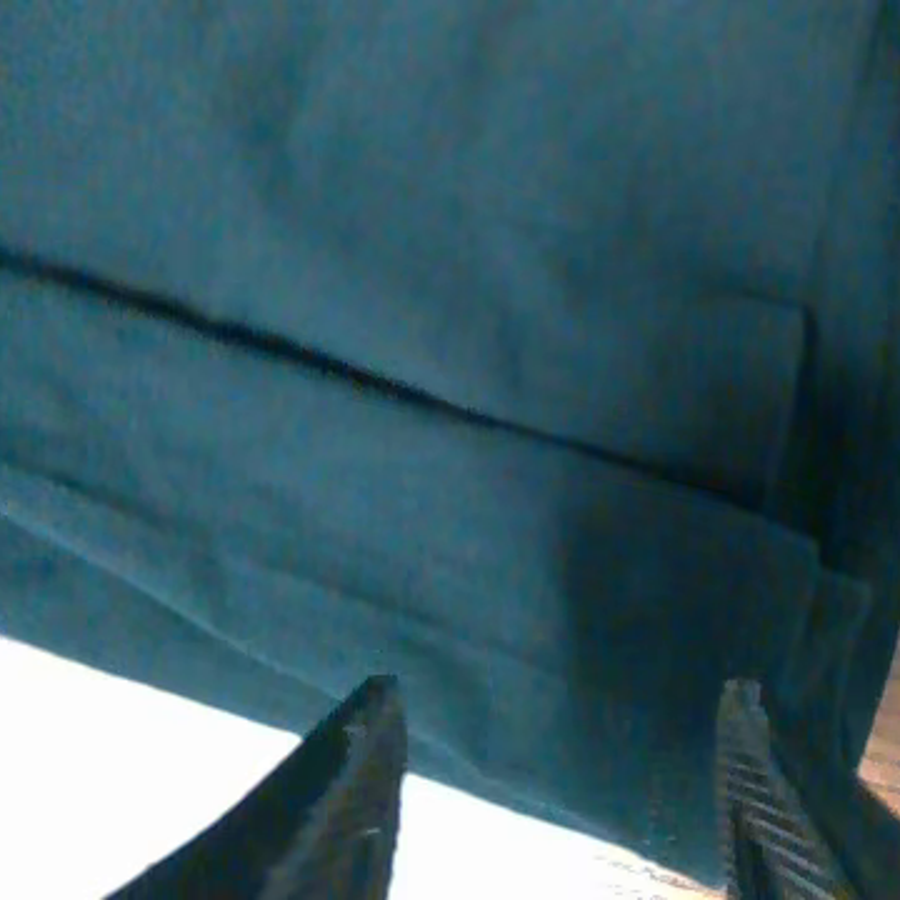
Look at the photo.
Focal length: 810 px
which direction does the garment at (358,333) need to go to line up with the gripper, right or left as seen in the picture? Answer: right
What's the vertical direction in the image for the gripper to retreat from the garment at (358,333)? Answer: down
